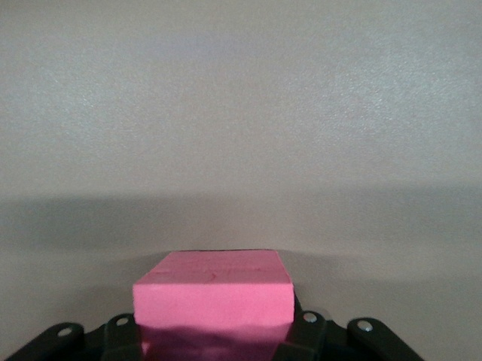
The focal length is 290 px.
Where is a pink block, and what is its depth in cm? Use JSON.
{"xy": [208, 304], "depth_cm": 10.6}
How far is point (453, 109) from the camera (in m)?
0.159
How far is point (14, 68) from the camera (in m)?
0.163
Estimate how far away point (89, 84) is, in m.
0.163
